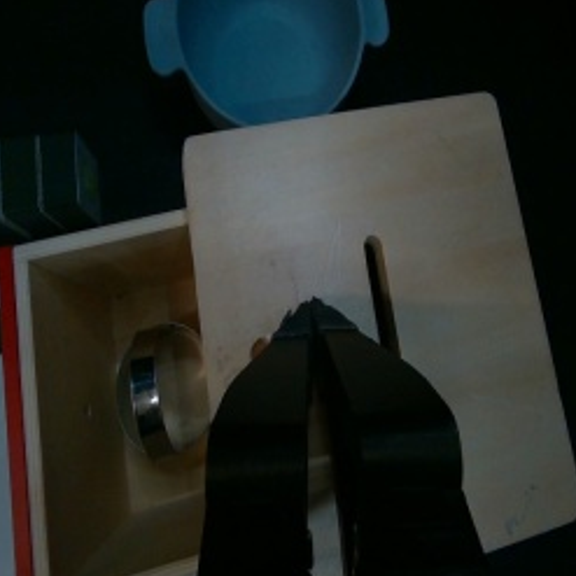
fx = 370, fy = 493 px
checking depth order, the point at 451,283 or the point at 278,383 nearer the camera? point at 278,383
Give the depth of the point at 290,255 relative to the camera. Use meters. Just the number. 0.143
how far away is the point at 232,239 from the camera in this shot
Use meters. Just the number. 0.141
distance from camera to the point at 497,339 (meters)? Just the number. 0.149
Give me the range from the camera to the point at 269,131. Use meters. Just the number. 0.148
